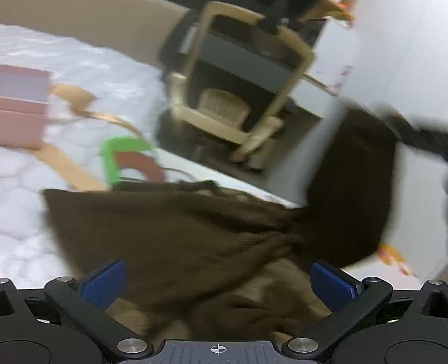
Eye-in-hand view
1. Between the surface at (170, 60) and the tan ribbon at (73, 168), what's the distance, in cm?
82.1
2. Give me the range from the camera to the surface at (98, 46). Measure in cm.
120.5
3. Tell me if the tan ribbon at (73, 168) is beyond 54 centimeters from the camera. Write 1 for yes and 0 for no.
0
